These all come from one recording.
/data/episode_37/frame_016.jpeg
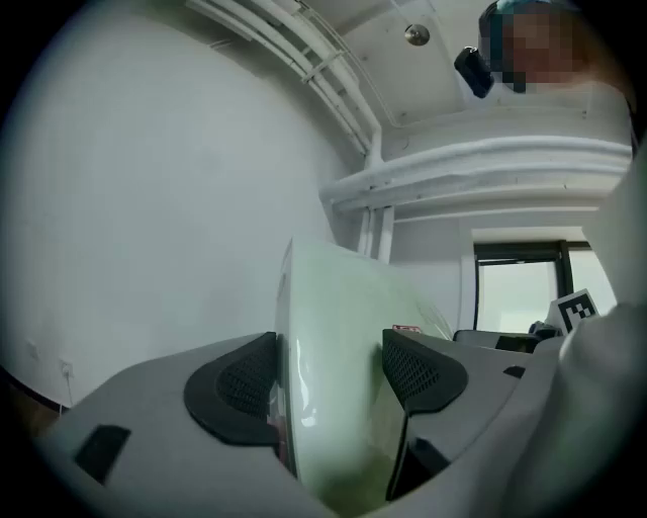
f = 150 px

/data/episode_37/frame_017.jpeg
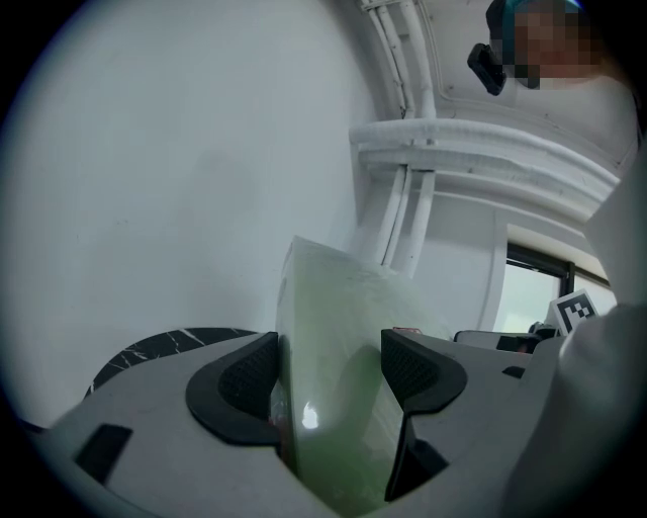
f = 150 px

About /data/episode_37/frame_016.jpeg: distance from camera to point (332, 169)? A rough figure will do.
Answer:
~5ft.
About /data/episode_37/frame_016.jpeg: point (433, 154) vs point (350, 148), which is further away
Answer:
Point (350, 148).
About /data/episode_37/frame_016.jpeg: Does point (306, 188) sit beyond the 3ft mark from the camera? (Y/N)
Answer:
Y.
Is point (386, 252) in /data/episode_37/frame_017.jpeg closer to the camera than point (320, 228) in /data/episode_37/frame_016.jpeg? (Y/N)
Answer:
Y.
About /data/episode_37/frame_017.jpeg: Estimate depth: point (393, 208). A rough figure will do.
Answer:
~3ft.
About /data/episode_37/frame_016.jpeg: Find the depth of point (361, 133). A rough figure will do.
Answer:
~4ft.
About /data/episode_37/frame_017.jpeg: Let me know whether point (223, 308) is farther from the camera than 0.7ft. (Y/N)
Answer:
Y.
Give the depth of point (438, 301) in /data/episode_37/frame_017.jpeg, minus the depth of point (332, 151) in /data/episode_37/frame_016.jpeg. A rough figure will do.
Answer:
-2ft.
